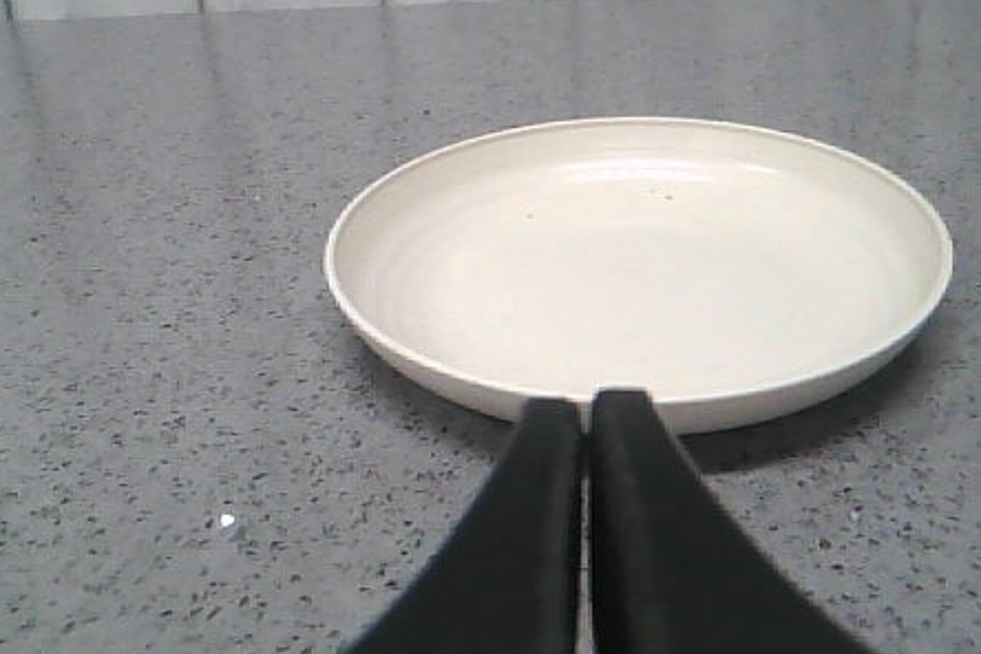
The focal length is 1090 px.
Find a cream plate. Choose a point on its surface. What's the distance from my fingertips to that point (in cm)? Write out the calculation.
Where the fingertips would meet: pixel (582, 465), depth: about 12.0 cm
Cream plate: pixel (730, 270), depth: about 37.2 cm
Ahead = object depth - fingertip depth = 37.2 - 12.0 = 25.2 cm
Right of the fingertips: about 5.1 cm
Down from the fingertips: about -0.4 cm
Distance = sqrt(ahead^2 + right^2 + down^2) = sqrt(25.2^2 + 5.1^2 + (-0.4)^2) = 25.7 cm
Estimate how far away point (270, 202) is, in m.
0.454
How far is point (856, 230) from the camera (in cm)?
37.7
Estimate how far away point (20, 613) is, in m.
0.250
